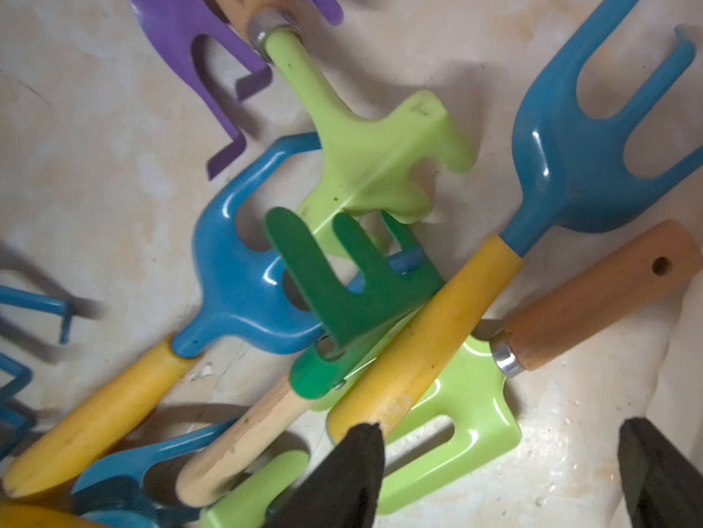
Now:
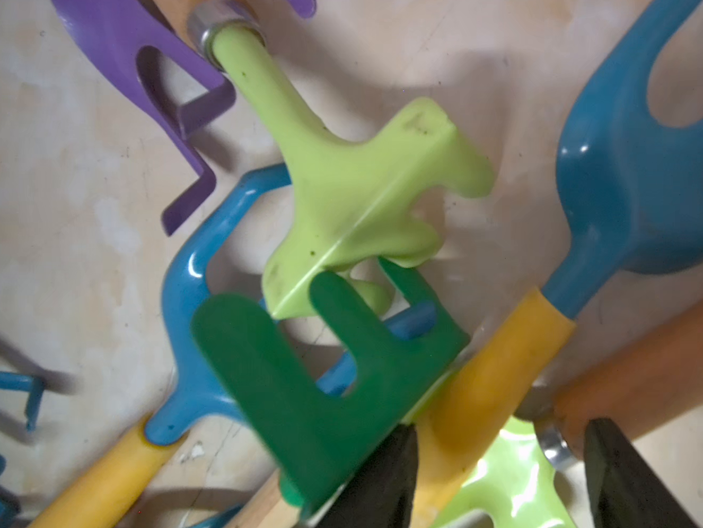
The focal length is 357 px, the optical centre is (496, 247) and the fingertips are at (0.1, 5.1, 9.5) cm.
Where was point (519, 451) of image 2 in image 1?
[477, 366]
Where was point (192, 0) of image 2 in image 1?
[254, 8]
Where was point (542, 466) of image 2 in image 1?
[495, 378]
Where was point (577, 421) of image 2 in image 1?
[522, 333]
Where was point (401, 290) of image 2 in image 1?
[397, 238]
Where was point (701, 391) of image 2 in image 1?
[611, 309]
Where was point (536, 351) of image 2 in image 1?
[493, 277]
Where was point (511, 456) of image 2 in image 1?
[471, 371]
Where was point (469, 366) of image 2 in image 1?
[443, 290]
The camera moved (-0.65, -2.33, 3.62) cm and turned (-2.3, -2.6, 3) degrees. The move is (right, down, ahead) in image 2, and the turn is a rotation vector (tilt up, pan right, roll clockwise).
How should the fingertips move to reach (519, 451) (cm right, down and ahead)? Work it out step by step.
In image 1: (477, 366)
Lens distortion: small
Without the rotation = (477, 366) rotated by (2.3, 2.6, -3) degrees = (499, 351)
Shift in y = 351 − 451 = -100 px
Pixels from centre = 351 − 247 = 104 px
Depth = (focal length × move down − pixels from centre × move ahead) / shift = (357 × (-2.33) − 104 × 3.62) / (-100) = (-831.81 − 376.48) / (-100) = -1208.29 / (-100) = 12.1 cm
Right of the camera ≈ 0.8 cm
Down from the camera ≈ 6.5 cm
From the fingertips = (right, down, depth) − fingertips = (0.8, 6.5, 12.1) − (0.1, 5.1, 9.5) = (0.7, 1.4, 2.6) cm
Between the fingers? no
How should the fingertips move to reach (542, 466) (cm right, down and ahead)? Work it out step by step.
In image 1: (495, 378)
Lens distortion: small
Without the rotation = (495, 378) rotated by (2.3, 2.6, -3) degrees = (518, 362)
Shift in y = 362 − 466 = -104 px
Pixels from centre = 362 − 247 = 115 px
Depth = (focal length × move down − pixels from centre × move ahead) / shift = (357 × (-2.33) − 115 × 3.62) / (-104) = (-831.81 − 416.3) / (-104) = -1248.11 / (-104) = 12.0 cm
Right of the camera ≈ 1.5 cm
Down from the camera ≈ 6.9 cm
From the fingertips = (right, down, depth) − fingertips = (1.5, 6.9, 12.0) − (0.1, 5.1, 9.5) = (1.4, 1.8, 2.5) cm
Between the fingers? no
